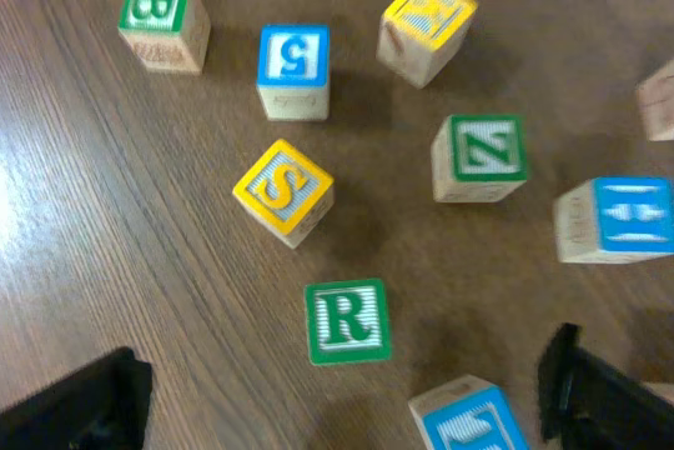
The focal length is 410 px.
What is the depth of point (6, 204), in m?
0.20
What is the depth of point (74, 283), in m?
0.19
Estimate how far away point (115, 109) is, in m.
0.21
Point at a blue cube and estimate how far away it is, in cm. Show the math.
Pixel: (295, 44)
Edges: (293, 25), (293, 119)
Size in pixels = 119 - 25 = 94 px
Actual size: about 4.2 cm
Distance = focal length * actual size / size in pixels = 410 * 4.2 / 94 = 18.3 cm
